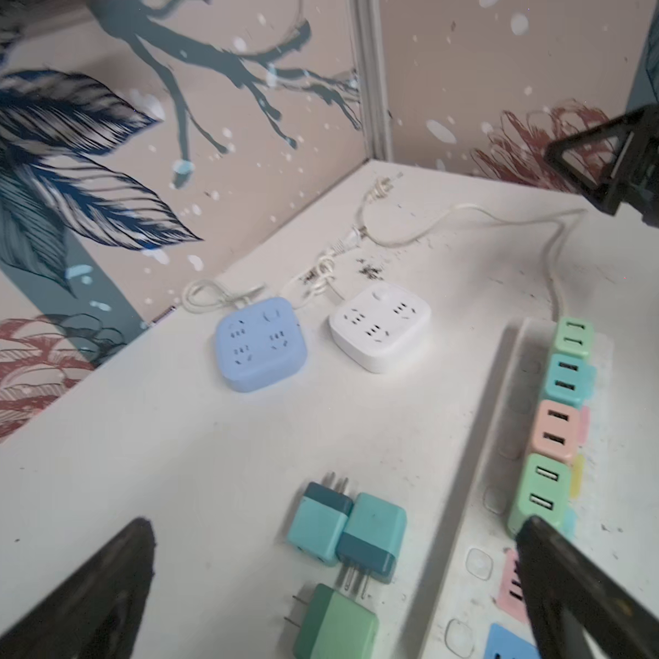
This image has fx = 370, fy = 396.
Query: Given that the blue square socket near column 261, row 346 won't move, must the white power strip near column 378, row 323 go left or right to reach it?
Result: left
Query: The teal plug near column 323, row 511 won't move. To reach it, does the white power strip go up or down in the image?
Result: down
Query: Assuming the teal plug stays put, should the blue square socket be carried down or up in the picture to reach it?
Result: down
